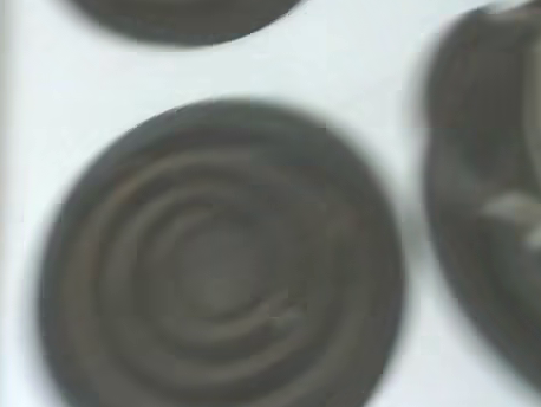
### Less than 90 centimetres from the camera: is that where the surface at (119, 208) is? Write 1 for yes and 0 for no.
1

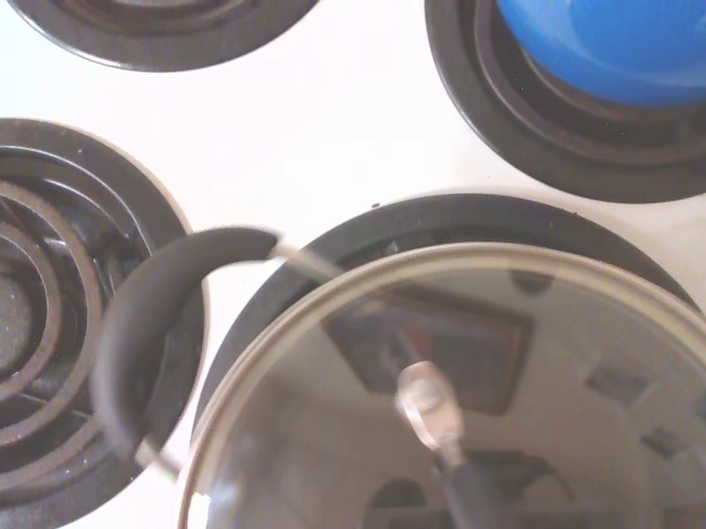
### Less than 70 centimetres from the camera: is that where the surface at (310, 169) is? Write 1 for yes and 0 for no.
1

